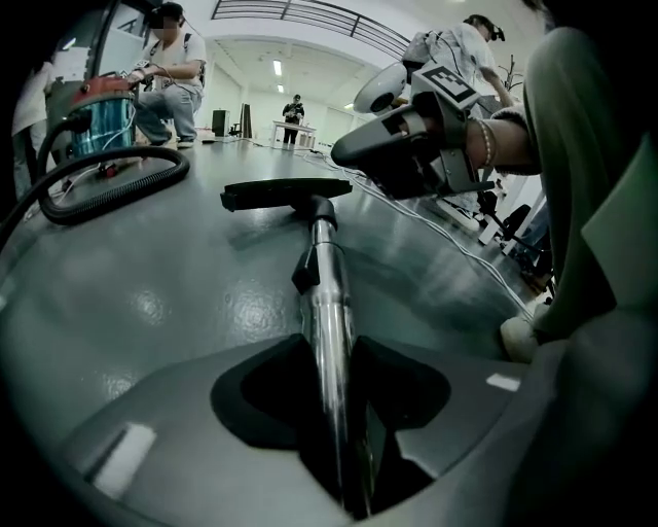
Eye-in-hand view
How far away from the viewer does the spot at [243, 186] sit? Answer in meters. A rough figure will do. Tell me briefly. From the lens, the spot at [243, 186] is about 0.16 meters away.
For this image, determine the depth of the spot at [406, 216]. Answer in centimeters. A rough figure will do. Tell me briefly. The estimated depth of the spot at [406, 216] from the camera is 45 centimeters.
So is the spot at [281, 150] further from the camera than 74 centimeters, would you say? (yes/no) Yes.
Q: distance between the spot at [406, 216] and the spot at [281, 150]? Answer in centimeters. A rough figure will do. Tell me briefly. The real-world distance between the spot at [406, 216] and the spot at [281, 150] is approximately 125 centimeters.
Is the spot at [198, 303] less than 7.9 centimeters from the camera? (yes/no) No.
